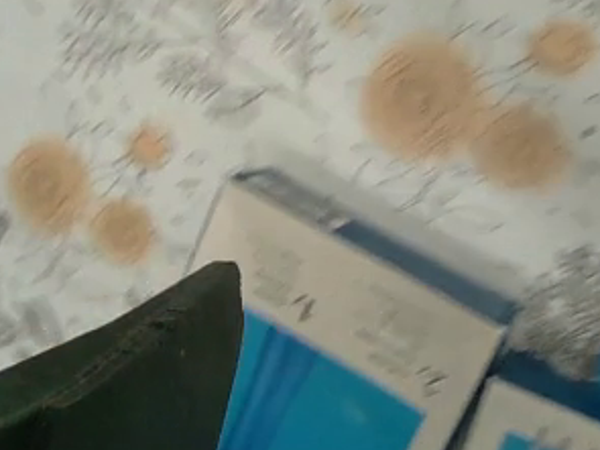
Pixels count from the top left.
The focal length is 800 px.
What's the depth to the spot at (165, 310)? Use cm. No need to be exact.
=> 12 cm.
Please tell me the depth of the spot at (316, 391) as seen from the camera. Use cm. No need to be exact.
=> 29 cm.
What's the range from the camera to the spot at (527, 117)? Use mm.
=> 279 mm.
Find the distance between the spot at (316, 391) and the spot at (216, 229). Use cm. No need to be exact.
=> 7 cm.
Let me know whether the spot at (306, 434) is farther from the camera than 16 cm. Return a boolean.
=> True
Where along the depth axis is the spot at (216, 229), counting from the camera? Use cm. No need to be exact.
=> 30 cm.
